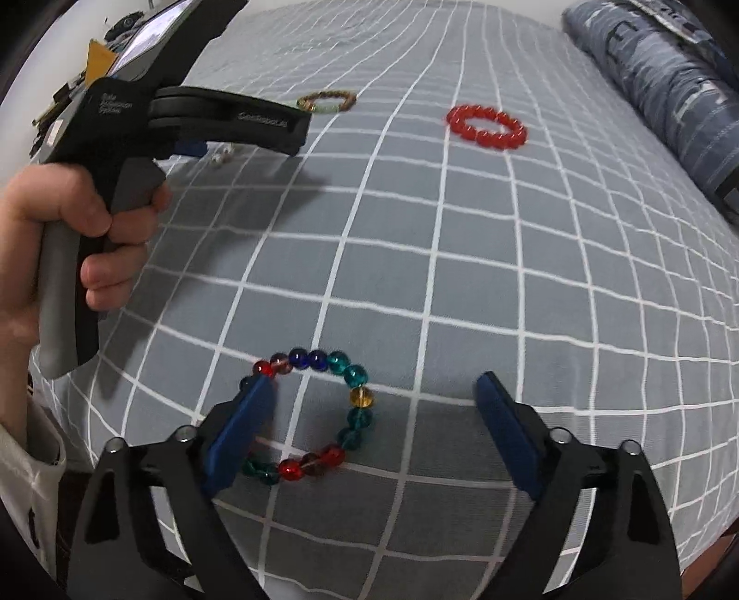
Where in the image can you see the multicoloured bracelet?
[314,415]

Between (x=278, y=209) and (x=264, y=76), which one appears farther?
(x=264, y=76)

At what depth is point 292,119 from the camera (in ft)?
0.411

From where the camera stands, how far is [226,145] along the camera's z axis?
20.3 cm

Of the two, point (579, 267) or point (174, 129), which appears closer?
point (174, 129)

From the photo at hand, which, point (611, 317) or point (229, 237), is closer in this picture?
point (611, 317)

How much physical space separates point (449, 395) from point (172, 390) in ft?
0.459

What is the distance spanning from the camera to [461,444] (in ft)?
0.350

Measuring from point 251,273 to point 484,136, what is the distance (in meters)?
0.202

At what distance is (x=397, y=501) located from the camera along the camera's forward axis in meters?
0.095

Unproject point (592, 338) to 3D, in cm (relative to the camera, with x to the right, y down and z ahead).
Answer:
(11.9, 2.0, 12.4)

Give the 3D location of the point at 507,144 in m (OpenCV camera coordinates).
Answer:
(0.108, -0.130, 0.193)

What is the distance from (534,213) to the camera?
0.528ft

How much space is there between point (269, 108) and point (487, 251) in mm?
140

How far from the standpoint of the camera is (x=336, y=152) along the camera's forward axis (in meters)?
0.189

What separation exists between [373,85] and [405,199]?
0.684ft

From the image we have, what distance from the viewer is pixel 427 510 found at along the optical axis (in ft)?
0.304

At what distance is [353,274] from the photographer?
0.145m
